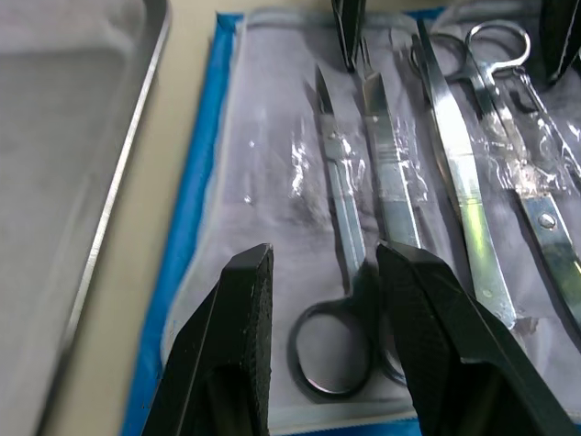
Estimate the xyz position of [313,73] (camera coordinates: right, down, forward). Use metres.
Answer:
(0.010, -0.061, 0.153)

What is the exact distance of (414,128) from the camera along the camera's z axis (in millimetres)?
133

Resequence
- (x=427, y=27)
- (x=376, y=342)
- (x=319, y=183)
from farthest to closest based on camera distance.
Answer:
(x=427, y=27), (x=319, y=183), (x=376, y=342)

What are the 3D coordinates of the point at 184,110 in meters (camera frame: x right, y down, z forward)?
(-0.046, -0.047, 0.159)

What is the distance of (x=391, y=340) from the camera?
9.9 centimetres

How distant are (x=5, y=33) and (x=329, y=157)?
0.203m

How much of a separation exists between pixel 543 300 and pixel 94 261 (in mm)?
146

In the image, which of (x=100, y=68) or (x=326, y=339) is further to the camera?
(x=100, y=68)

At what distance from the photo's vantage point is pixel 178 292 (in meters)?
0.112

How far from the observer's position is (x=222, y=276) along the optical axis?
0.075 metres

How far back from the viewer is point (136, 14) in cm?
17.9

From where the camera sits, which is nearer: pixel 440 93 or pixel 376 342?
pixel 376 342

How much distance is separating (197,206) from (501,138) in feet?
0.364

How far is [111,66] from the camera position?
7.04 inches

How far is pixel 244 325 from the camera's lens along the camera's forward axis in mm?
63

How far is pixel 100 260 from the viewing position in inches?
5.17
